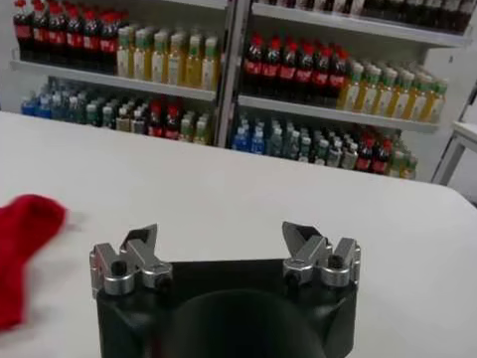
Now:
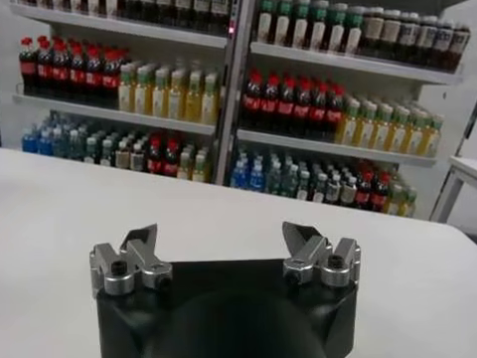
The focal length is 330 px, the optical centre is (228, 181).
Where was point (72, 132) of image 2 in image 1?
[71, 99]
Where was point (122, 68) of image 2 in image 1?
[120, 31]
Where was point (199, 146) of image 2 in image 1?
[199, 113]
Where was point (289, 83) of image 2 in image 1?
[291, 46]
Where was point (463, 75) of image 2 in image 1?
[472, 37]
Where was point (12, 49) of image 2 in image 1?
[5, 11]
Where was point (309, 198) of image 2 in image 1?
[311, 163]
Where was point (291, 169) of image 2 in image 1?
[293, 136]
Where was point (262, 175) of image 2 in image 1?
[263, 142]
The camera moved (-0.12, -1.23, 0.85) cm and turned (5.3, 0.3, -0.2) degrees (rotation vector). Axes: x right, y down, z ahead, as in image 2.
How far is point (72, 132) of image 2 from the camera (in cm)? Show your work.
Match in image 1: (71, 99)
Lens distortion: small
Corrected for the turn = (71, 99) rotated by (-5.3, -0.3, 0.2) degrees = (72, 130)
Shift in y = 130 − 132 = -2 px, too small to triangulate
Depth by eye ≈ 148.6 cm
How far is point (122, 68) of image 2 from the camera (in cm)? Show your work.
Match in image 1: (120, 31)
Lens distortion: small
Corrected for the turn = (120, 31) rotated by (-5.3, -0.3, 0.2) degrees = (123, 66)
Shift in y = 66 − 68 = -2 px, too small to triangulate
Depth by eye ≈ 139.0 cm
